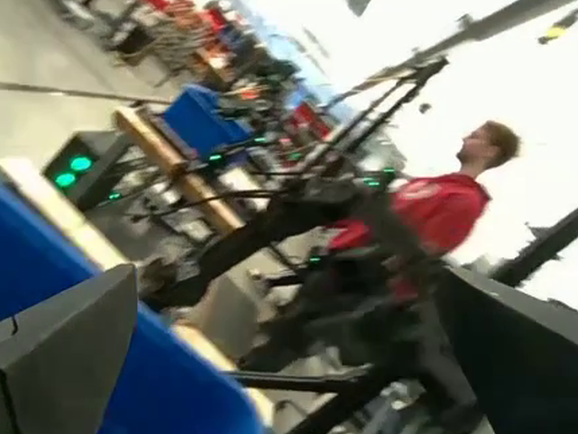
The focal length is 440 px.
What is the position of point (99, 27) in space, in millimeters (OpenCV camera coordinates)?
(-2498, -2485, 5509)

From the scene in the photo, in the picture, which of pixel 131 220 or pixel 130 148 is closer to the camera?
pixel 130 148

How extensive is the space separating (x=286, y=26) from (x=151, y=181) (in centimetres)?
316.6

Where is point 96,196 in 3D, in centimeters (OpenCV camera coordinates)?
(-99.0, -10.7, 216.9)

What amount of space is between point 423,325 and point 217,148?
1.693 meters

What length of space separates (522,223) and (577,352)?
472.8 cm

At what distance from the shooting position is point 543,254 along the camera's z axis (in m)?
0.696

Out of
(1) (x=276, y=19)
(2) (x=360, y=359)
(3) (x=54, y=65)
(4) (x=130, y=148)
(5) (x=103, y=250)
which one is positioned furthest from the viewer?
(1) (x=276, y=19)

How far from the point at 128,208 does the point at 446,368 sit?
2.527 m

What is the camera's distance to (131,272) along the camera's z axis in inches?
3.86

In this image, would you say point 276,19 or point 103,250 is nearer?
point 103,250

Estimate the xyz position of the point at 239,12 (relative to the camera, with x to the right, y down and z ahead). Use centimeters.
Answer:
(-61.8, -249.5, 526.2)

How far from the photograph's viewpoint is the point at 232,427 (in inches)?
18.95

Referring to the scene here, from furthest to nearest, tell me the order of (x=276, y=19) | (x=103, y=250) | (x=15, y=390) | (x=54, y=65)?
(x=276, y=19), (x=54, y=65), (x=103, y=250), (x=15, y=390)

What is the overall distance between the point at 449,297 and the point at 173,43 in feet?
19.821

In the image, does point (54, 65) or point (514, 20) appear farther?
point (54, 65)

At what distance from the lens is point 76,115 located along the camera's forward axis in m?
3.493

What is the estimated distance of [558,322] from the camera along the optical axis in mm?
79

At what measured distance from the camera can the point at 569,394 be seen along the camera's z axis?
7.2 cm

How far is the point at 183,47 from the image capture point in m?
5.475

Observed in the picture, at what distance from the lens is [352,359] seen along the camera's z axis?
476 mm

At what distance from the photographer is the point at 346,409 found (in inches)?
30.40

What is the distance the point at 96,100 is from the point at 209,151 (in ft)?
8.715
